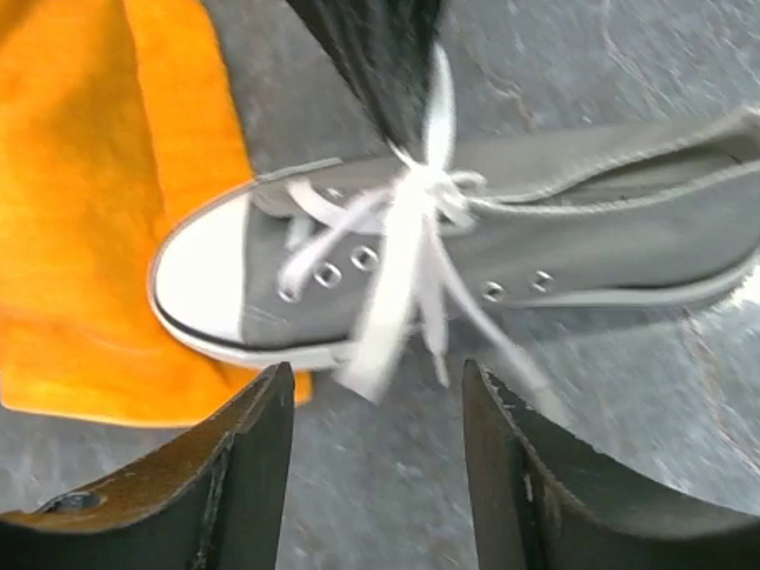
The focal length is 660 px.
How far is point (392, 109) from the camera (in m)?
0.181
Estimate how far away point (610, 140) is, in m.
0.225
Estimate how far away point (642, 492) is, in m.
0.080
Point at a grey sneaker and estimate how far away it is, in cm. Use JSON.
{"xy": [314, 269], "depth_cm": 24.0}
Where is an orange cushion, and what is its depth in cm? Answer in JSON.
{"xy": [39, 119], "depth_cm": 26.7}
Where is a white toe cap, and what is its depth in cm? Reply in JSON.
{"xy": [199, 274], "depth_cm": 27.4}
